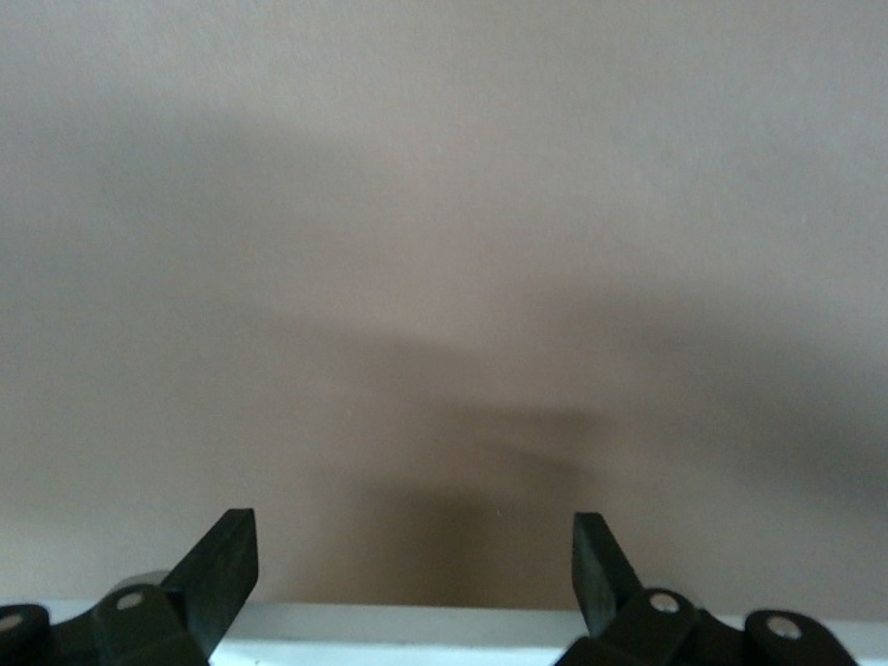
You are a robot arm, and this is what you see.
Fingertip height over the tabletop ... 11.2 cm
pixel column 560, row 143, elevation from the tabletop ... 0.0 cm
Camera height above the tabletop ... 24.9 cm
